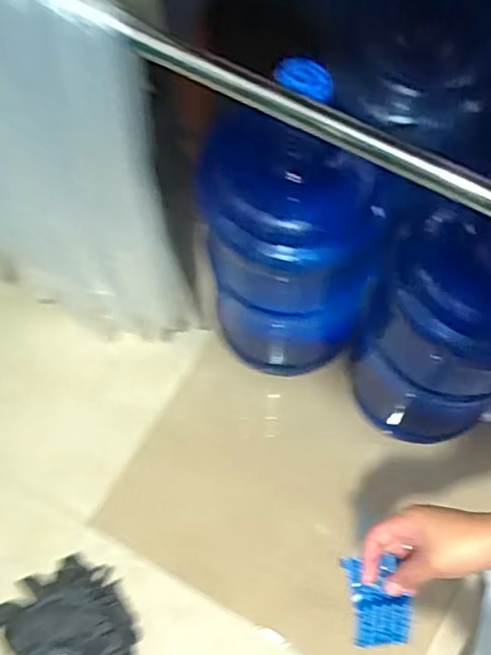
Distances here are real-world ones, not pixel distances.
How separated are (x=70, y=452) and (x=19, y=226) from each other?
359 mm

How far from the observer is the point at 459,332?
0.731 m

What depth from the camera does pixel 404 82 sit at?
34.58 inches

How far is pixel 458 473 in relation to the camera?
100.6 cm

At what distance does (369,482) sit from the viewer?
1.014 m

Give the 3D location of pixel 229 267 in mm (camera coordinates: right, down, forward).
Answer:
(-22, -63, 847)

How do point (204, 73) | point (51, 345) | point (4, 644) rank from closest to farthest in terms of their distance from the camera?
1. point (204, 73)
2. point (4, 644)
3. point (51, 345)

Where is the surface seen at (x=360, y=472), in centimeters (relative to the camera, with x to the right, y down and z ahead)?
(20.3, 26.2, 102.2)

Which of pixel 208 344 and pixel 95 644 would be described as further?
pixel 208 344

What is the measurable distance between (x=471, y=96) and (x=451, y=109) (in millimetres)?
64

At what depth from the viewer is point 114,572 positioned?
3.030ft

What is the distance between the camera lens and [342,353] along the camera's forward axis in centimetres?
106.3

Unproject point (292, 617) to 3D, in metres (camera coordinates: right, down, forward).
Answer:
(0.076, 0.479, 0.890)

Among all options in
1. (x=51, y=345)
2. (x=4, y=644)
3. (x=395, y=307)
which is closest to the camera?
(x=395, y=307)

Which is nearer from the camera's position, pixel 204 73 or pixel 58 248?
pixel 204 73

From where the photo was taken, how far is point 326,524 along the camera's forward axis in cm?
98.2

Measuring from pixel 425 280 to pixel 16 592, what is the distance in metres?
0.772

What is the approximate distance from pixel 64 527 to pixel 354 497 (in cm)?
50.4

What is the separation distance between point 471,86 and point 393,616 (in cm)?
73.6

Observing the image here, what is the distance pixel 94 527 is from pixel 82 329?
1.144 ft

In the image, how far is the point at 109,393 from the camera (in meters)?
1.069

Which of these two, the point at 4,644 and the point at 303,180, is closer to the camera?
the point at 303,180

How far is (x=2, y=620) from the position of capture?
872 millimetres
